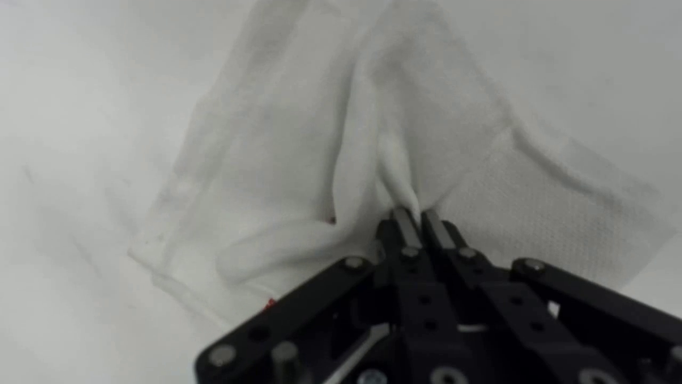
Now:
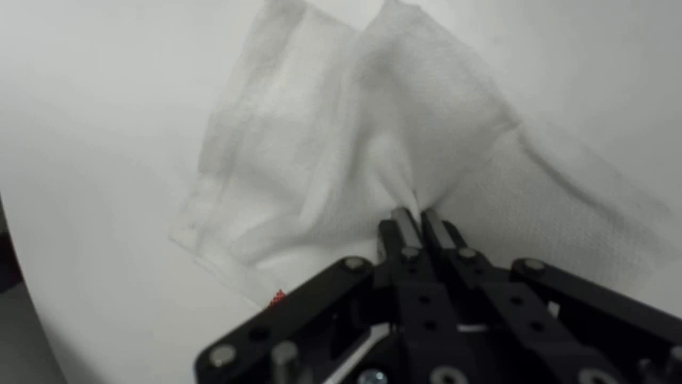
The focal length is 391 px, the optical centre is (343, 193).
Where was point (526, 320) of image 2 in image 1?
on the gripper
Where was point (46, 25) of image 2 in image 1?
out of view
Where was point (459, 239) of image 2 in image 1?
on the gripper
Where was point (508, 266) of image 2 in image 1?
moved
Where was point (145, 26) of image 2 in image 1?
out of view
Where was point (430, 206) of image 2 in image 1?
moved
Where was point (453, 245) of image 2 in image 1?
on the gripper
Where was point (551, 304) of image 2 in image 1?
on the gripper
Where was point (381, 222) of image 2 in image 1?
moved
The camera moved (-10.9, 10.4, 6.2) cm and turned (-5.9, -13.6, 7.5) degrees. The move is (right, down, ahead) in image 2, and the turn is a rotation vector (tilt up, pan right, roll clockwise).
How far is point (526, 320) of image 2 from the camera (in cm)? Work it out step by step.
In image 1: it moves with the camera, so can't triangulate
Estimated depth ≈ 9.2 cm
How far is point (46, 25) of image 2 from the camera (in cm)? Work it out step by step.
In image 1: out of view, so can't triangulate
Estimated depth ≈ 20.8 cm
